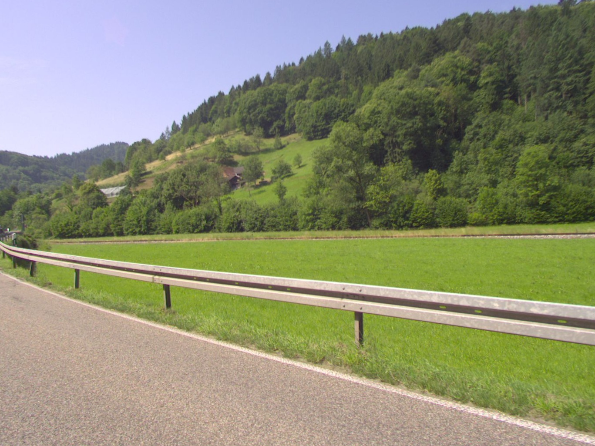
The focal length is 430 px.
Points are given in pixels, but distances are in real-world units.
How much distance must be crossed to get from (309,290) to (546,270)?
13652 mm

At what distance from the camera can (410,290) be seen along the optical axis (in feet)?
73.4

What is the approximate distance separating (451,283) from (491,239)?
2509cm

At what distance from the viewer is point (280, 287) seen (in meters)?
25.6

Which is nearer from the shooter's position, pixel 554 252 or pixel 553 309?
pixel 553 309

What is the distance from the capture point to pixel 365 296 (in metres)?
21.9

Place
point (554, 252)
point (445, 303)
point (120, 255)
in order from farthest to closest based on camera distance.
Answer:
point (120, 255) → point (554, 252) → point (445, 303)

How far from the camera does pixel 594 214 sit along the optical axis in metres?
76.1

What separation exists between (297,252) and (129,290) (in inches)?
878

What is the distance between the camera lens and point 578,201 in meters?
76.2

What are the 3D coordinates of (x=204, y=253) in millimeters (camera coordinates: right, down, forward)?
(-11012, 3459, 50531)

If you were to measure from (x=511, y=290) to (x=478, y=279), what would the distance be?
3.14 meters

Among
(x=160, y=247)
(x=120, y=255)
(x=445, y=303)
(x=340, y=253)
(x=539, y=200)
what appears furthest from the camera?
(x=539, y=200)

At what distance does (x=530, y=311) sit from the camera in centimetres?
1754

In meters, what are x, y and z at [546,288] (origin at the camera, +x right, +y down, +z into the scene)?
(11.43, 2.93, 20.90)

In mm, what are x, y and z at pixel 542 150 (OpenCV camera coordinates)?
(43340, -12478, 79880)

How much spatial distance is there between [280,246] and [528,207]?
5328cm

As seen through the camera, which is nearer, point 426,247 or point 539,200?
point 426,247

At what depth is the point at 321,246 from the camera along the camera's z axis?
164ft

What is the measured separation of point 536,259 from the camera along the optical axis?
3055cm

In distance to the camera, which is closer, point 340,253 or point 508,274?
point 508,274

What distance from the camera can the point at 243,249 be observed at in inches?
2069

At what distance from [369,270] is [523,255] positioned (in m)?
11.7
